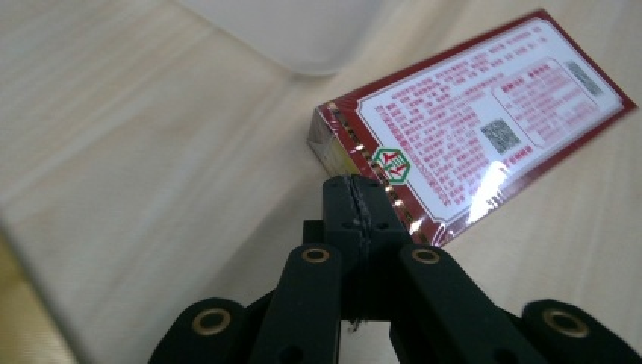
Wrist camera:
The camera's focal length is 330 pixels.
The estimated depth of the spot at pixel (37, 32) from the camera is 13 centimeters.
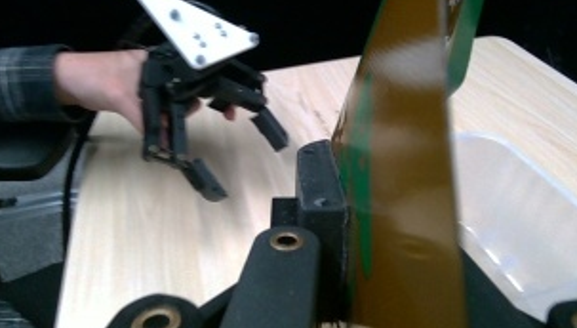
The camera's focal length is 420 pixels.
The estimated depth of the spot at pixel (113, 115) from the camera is 50 centimeters.
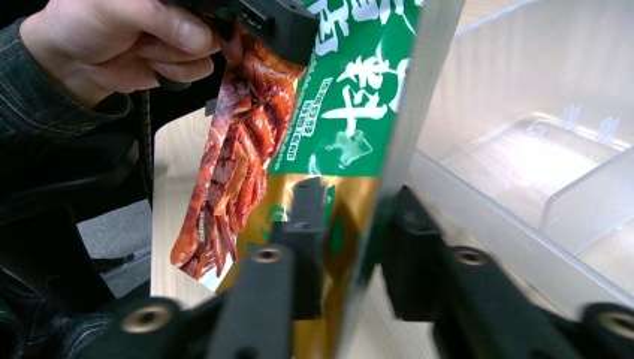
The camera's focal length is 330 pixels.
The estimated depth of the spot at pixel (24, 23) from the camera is 20 centimeters.
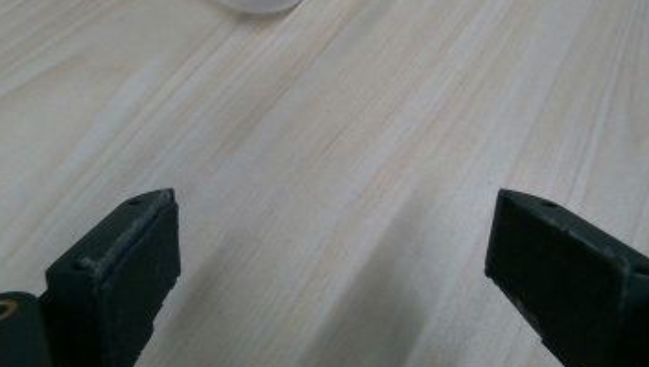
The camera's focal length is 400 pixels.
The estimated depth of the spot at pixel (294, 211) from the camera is 13 centimeters.
